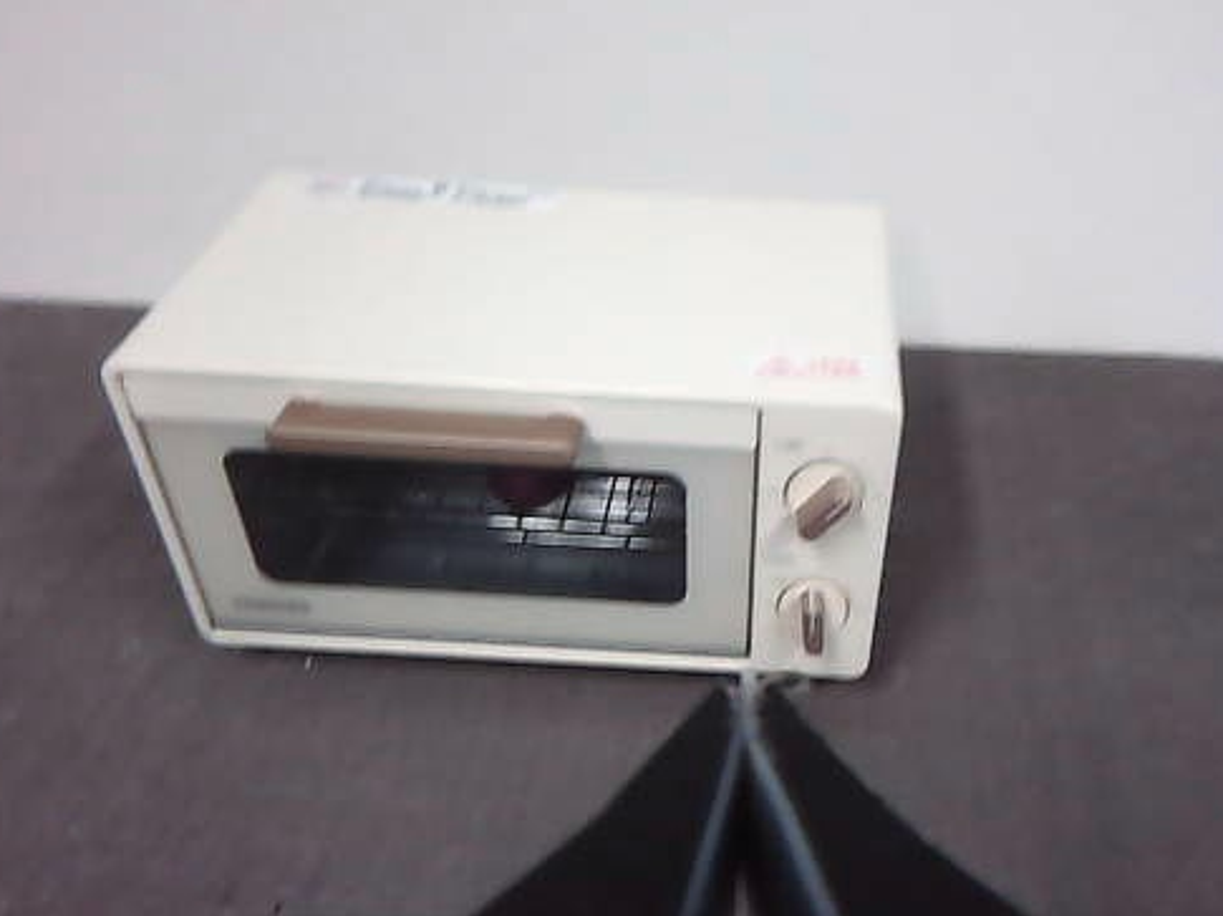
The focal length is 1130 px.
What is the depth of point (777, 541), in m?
0.554
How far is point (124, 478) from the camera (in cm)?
75.4
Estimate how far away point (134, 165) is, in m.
0.845
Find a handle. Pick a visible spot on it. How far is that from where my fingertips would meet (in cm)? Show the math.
Where the fingertips would meet: at (747, 713), depth ≈ 13.4 cm
Handle: at (311, 427), depth ≈ 49.5 cm
Forward = object depth - fingertip depth = 49.5 - 13.4 = 36.1 cm
Right of the fingertips ≈ -19.0 cm
Down from the fingertips ≈ -5.5 cm
Straight-line distance = sqrt(forward^2 + right^2 + down^2) = sqrt(36.1^2 + (-19.0)^2 + (-5.5)^2) = 41.2 cm
